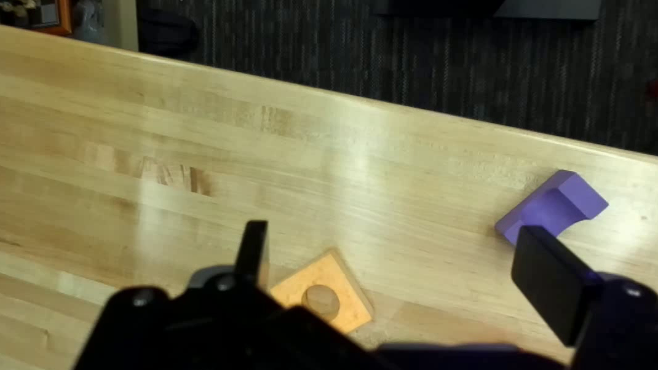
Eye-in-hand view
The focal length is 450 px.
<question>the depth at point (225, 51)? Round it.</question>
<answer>141 centimeters</answer>
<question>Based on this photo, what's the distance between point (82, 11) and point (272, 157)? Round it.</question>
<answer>109 centimeters</answer>
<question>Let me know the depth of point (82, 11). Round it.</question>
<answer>123 centimeters</answer>
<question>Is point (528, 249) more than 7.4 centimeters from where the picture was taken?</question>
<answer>Yep</answer>
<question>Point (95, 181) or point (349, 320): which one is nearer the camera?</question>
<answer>Point (349, 320)</answer>
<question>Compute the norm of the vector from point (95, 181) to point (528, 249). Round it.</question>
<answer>48 centimeters</answer>
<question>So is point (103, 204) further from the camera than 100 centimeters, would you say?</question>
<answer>Nope</answer>
